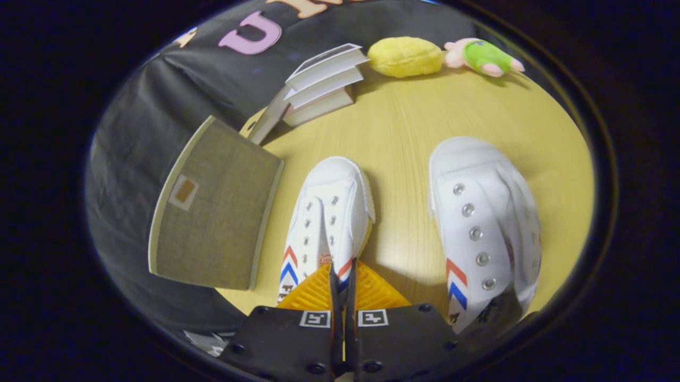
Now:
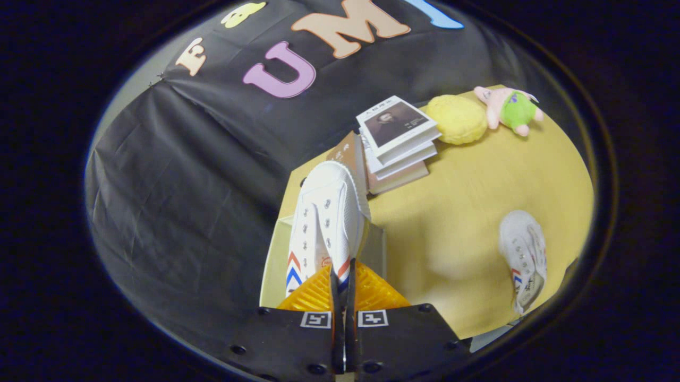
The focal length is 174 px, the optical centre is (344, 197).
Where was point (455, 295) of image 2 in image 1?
hidden
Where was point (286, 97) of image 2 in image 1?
[253, 53]
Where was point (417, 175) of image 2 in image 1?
[339, 105]
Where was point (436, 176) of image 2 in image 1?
[362, 106]
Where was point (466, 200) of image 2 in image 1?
[389, 129]
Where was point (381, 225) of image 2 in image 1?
[285, 160]
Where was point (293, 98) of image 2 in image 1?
[259, 54]
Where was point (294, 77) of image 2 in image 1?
[262, 36]
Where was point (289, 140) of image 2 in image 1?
[251, 90]
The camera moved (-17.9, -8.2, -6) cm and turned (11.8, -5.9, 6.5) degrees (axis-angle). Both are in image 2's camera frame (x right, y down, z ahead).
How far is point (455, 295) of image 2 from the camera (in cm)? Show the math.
In image 1: hidden, so can't triangulate
Depth by eye ≈ 22.4 cm
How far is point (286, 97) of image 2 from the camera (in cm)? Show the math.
In image 1: (253, 53)
Lens distortion: too large to triangulate
Depth by eye ≈ 65.5 cm
